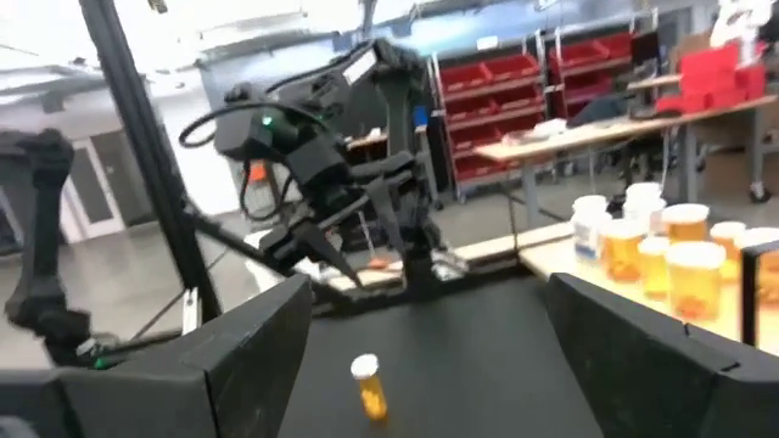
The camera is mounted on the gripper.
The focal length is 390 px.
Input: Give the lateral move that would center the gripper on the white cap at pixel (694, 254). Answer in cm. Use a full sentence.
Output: To line the gripper up with the white cap at pixel (694, 254), it needs to move 28.7 cm to the right.
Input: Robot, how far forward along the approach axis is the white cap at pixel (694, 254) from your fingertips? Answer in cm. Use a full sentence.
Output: The approach-axis offset between the TCP and the white cap at pixel (694, 254) is 25.1 cm.
